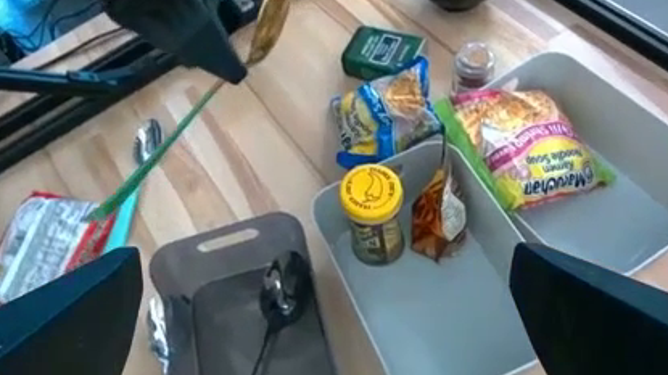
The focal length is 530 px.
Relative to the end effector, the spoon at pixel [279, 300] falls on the left.
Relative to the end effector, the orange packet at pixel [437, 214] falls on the right.
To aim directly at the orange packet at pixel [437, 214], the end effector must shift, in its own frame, down.
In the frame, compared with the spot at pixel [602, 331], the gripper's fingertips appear higher.
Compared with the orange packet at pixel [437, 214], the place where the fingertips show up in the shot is lower.
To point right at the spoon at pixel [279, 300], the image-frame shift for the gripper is down.
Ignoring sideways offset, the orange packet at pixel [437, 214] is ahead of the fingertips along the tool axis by 30.5 cm.
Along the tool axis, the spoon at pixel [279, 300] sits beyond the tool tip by 31.1 cm.
